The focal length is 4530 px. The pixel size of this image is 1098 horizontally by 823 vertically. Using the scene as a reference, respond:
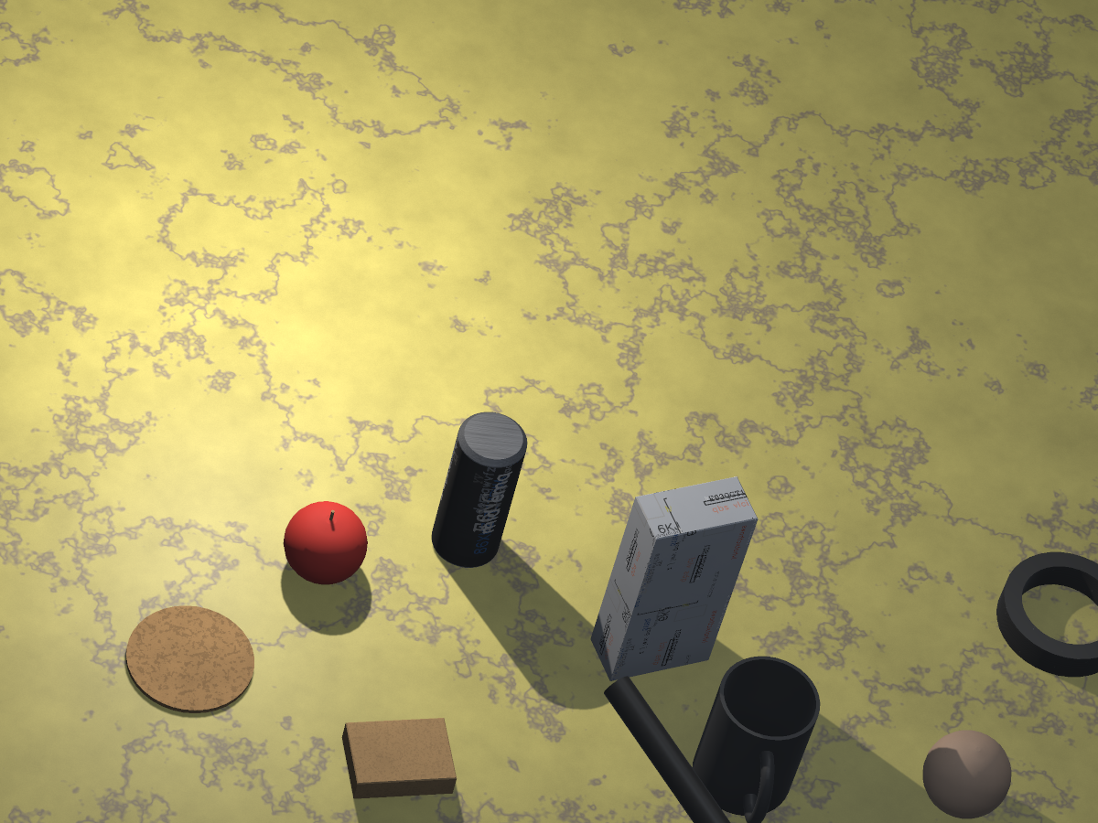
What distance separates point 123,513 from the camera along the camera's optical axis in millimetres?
3462

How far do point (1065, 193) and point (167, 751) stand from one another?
99.5 cm

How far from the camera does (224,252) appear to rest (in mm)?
3647

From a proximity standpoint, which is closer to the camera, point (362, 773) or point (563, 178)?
point (362, 773)

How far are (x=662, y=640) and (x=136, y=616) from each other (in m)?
0.396

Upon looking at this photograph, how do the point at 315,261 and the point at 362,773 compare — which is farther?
the point at 315,261

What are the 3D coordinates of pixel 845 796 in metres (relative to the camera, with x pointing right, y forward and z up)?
(0.224, 3.416, -0.290)

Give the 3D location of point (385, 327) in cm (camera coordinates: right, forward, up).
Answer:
(-13.1, 362.7, 6.7)

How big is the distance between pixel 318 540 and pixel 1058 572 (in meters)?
0.598

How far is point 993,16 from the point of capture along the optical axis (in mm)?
3982

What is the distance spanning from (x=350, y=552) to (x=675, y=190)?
0.530 metres

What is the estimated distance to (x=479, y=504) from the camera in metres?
3.422

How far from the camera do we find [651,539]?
10.876 ft

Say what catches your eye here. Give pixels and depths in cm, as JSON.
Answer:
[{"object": "box", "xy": [399, 758], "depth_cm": 333.8}]

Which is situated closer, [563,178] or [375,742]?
[375,742]

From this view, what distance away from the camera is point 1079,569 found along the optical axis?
3.567m

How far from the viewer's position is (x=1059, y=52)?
396.8 cm

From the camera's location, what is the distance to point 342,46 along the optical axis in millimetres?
3816
